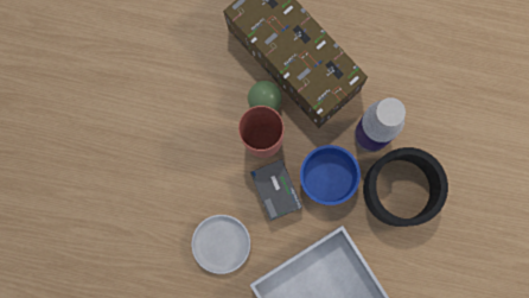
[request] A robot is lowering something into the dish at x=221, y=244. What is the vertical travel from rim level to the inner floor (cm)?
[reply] 1.0 cm
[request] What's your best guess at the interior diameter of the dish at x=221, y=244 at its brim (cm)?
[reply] 6.8 cm
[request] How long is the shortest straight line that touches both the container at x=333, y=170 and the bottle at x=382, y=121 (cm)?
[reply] 2.0 cm
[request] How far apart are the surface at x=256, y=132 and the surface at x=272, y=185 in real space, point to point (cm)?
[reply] 7.7 cm
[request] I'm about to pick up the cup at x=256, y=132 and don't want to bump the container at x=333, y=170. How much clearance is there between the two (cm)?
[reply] 3.3 cm
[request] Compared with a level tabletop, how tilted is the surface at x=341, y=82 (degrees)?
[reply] 0 degrees
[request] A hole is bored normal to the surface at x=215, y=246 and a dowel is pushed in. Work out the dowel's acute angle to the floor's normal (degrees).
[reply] 0 degrees
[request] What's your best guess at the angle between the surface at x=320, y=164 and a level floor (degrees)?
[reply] 1 degree
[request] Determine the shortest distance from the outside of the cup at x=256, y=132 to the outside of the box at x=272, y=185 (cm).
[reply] 0.9 cm
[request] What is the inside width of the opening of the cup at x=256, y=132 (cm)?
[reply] 4.9 cm
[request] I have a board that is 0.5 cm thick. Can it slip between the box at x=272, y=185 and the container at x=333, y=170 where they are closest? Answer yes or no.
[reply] Yes
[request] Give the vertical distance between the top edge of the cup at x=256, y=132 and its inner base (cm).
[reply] 7.8 cm
